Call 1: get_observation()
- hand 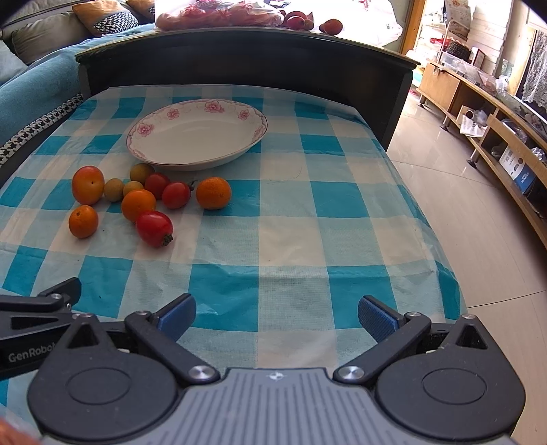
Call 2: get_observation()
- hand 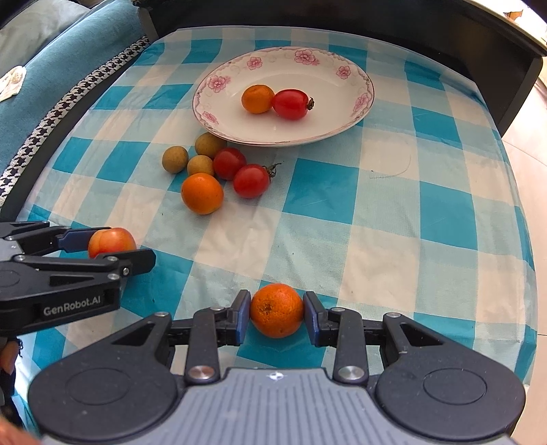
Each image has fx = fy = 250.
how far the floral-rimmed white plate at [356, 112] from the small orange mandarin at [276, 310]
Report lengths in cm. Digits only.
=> 18.8
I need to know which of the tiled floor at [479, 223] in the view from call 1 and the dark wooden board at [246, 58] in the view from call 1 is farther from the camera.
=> tiled floor
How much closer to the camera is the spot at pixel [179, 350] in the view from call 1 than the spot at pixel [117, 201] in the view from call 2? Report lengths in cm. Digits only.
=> 15.8
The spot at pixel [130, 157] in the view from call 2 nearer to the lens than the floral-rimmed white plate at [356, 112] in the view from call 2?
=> no
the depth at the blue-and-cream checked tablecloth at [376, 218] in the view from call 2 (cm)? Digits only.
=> 18.9
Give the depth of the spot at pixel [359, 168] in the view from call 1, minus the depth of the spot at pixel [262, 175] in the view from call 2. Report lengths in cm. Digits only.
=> 11.3
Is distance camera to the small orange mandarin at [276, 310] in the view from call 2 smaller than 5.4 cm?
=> no
